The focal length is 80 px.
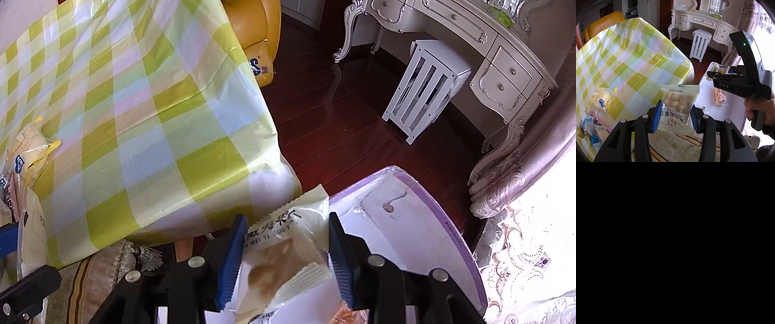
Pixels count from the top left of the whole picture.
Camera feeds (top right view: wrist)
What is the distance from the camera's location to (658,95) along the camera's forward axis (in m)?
0.20

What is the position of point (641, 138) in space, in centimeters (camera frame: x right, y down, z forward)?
(-2.7, 4.4, 4.5)

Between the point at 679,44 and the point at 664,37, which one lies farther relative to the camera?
the point at 679,44

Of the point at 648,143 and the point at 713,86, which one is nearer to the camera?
the point at 648,143

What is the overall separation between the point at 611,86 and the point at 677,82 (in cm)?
23.6

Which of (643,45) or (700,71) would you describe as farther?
(700,71)

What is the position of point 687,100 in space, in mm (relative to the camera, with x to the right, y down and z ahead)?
(16, 25, 104)

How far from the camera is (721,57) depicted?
147.0 cm

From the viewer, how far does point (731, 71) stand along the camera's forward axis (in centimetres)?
16.9

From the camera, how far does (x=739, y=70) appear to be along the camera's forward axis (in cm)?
14.9

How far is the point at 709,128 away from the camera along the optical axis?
0.06 metres

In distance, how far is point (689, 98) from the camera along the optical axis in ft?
0.34

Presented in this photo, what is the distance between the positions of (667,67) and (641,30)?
0.22 metres

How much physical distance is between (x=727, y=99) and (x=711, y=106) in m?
0.12

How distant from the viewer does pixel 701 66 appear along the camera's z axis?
3.966 feet

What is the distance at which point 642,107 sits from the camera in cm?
18.0

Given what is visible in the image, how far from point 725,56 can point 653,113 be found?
143.8 centimetres

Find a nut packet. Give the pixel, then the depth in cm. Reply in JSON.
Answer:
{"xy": [677, 107], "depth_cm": 10.2}
